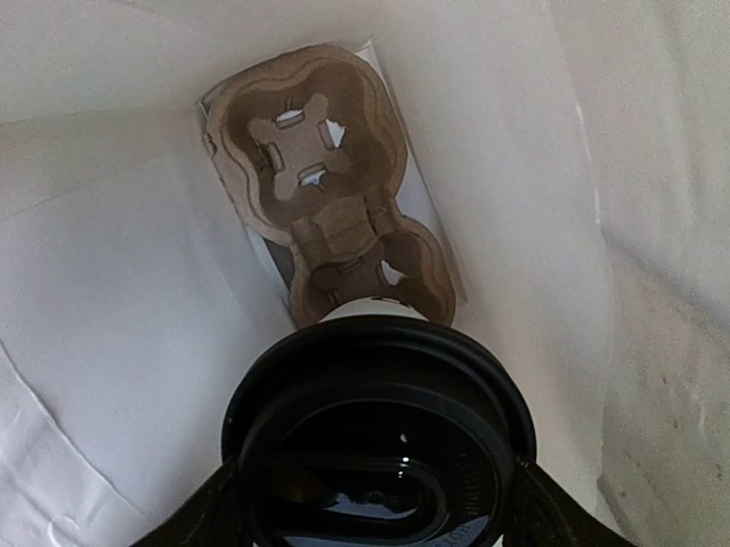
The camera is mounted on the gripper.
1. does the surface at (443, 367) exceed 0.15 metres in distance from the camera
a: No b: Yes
a
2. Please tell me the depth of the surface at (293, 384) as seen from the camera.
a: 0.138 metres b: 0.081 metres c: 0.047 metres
b
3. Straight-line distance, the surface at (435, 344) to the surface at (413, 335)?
0.006 metres
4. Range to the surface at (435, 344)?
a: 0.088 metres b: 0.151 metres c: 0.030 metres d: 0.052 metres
a
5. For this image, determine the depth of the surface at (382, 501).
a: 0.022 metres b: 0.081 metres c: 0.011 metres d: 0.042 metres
b
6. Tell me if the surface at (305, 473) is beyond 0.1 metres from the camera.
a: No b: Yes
a
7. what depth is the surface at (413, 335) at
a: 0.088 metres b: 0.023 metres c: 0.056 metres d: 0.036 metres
a
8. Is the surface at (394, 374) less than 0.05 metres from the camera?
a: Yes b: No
b
